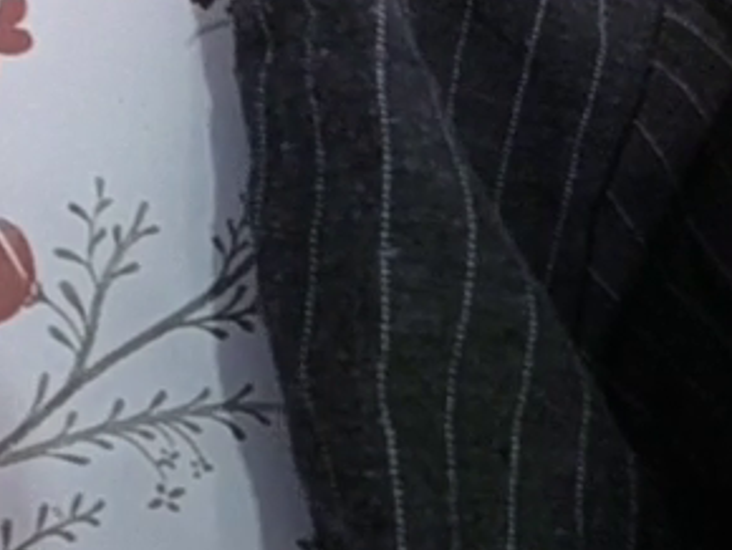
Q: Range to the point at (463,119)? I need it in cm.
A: The point at (463,119) sits about 15.3 centimetres away.
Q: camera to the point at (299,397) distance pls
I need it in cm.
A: Approximately 13.0 centimetres.
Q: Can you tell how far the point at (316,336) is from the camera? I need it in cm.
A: Depth: 13.0 centimetres.
